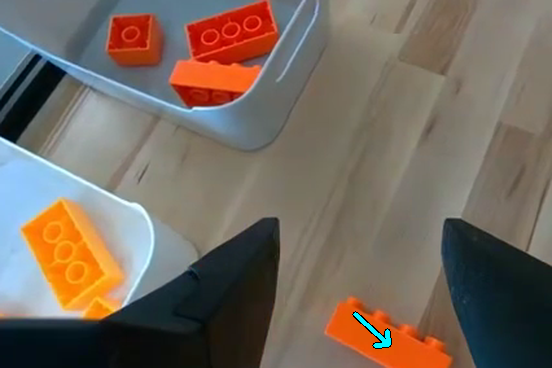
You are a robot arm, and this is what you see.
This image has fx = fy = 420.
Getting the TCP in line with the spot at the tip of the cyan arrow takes 0.8 inches to the right and 4.1 inches down.
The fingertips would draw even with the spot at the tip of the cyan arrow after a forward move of 3.0 inches.
